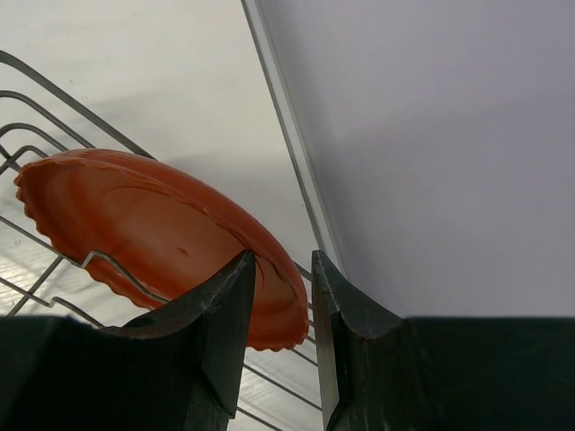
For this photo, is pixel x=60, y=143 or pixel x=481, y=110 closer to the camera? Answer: pixel x=481, y=110
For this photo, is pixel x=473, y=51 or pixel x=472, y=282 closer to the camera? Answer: pixel x=473, y=51
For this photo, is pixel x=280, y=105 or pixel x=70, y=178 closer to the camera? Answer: pixel x=70, y=178
